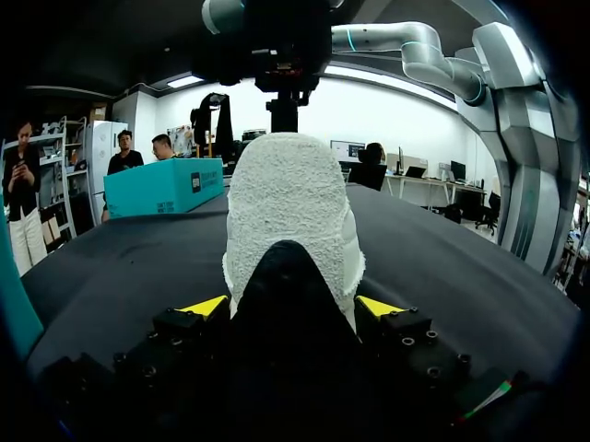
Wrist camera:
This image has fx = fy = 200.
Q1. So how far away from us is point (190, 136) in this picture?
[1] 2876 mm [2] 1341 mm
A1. [1] 2876 mm

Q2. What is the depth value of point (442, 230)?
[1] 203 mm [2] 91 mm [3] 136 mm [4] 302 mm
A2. [4] 302 mm

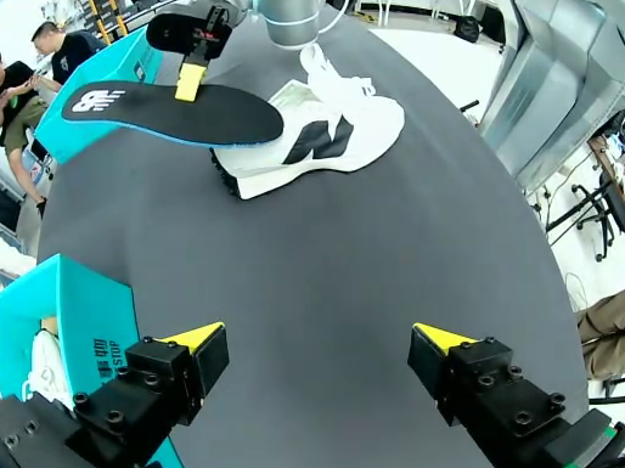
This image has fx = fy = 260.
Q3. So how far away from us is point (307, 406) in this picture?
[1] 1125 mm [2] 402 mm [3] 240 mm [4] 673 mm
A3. [3] 240 mm

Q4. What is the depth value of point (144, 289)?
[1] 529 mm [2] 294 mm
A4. [2] 294 mm

